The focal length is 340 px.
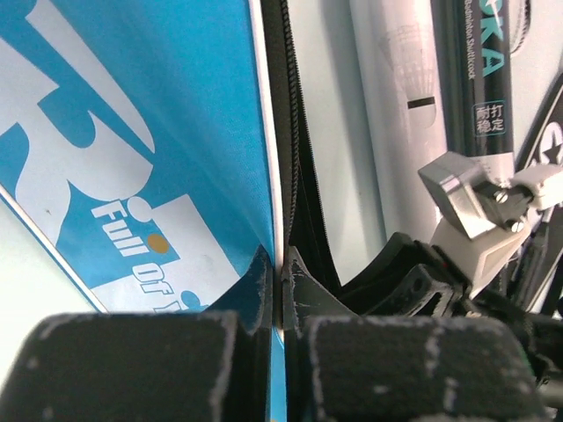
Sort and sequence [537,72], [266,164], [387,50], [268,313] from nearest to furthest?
[268,313]
[266,164]
[387,50]
[537,72]

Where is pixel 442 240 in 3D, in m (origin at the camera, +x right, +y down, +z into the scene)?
(0.095, 0.016, 0.205)

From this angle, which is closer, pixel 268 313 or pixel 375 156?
pixel 268 313

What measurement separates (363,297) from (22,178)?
208 mm

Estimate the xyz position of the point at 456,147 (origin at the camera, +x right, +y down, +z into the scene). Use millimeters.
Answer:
(194, -75, 383)

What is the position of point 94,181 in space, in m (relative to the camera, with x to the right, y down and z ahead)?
(-0.096, -0.016, 0.172)

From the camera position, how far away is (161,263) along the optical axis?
181 millimetres

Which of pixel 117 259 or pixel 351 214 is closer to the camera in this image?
pixel 117 259

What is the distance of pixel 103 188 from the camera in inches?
6.80

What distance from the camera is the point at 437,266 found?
0.19m

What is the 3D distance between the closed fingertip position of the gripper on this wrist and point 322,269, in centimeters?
12.7

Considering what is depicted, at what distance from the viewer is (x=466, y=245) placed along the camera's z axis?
0.619 ft

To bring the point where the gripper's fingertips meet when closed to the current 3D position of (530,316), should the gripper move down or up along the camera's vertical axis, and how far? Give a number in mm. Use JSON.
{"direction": "down", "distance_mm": 46}

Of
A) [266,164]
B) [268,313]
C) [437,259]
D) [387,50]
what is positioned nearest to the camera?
[268,313]

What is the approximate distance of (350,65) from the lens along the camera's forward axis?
328mm

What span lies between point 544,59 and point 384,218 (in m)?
0.47

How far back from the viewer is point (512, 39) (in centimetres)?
49.0

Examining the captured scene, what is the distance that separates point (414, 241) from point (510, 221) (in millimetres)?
58

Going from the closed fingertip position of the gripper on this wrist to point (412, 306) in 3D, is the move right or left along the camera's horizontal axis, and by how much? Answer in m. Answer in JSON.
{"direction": "right", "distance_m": 0.070}

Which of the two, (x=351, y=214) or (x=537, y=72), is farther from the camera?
(x=537, y=72)

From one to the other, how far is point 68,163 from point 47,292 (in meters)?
0.08

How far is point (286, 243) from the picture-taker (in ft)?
0.39

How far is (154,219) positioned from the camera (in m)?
0.17

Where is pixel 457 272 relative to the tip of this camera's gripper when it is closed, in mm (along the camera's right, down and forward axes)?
(98, 15, 40)

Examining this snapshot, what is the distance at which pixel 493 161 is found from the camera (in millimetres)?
366

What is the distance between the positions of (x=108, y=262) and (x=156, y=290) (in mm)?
31

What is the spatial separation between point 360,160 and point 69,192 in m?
0.25
